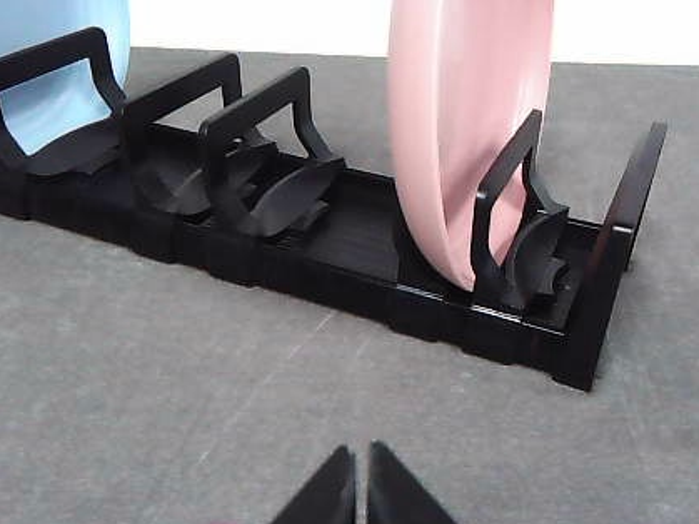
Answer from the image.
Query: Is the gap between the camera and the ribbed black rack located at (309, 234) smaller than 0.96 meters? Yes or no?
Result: yes
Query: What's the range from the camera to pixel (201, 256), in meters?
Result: 0.383 meters
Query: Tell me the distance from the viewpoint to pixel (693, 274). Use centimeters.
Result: 40.1 centimeters
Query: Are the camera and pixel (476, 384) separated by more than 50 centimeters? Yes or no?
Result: no
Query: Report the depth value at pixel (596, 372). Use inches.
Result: 12.9 inches
